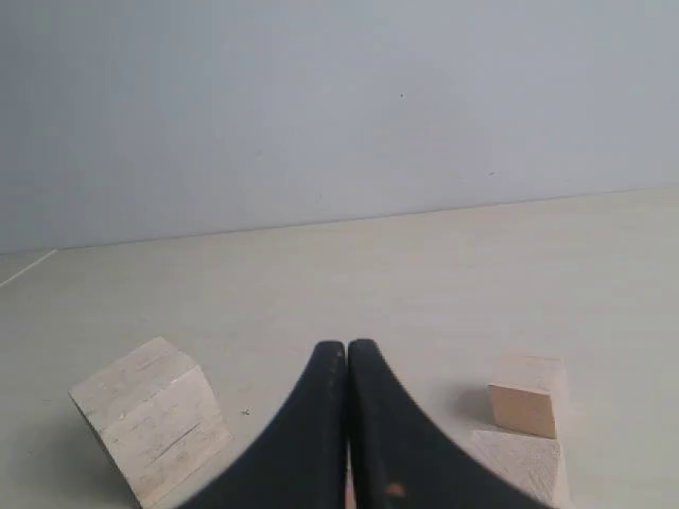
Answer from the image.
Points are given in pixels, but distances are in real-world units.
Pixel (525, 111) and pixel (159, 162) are 0.551 m apart.
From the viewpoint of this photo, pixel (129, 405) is 0.343 m away.
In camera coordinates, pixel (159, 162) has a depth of 0.838 m.
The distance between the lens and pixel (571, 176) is 0.650 m.
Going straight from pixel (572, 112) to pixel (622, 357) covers 0.324 m.
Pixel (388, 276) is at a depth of 0.595 m.
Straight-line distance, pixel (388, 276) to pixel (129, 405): 0.324 m.
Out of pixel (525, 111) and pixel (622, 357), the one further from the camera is pixel (525, 111).
